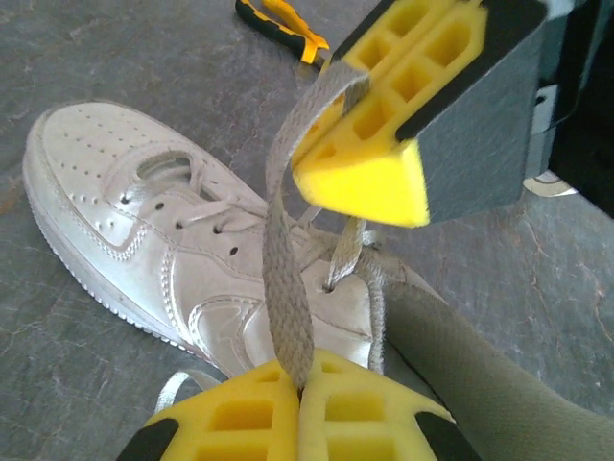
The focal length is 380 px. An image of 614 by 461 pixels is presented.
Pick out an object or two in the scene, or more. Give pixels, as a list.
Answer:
- lace (286, 289)

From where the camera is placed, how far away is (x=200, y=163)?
17.2cm

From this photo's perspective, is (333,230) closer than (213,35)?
Yes

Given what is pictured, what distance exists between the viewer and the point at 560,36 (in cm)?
8.7

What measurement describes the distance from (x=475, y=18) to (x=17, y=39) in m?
0.308

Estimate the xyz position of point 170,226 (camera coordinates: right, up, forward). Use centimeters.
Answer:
(-5.2, 0.2, 14.8)

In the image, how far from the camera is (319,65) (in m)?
0.369

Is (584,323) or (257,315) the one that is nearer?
(257,315)

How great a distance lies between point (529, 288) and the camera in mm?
310

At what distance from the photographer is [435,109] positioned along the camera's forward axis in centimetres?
8.4

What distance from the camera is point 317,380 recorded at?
0.074 metres

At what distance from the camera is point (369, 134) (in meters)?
0.104

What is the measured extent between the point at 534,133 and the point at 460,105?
3.8 centimetres

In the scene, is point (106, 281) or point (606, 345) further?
point (606, 345)

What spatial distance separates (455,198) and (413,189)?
0.017 meters

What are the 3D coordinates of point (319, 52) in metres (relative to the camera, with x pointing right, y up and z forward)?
(0.017, 0.174, 0.365)

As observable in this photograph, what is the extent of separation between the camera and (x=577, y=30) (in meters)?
0.087

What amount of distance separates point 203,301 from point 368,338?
62mm
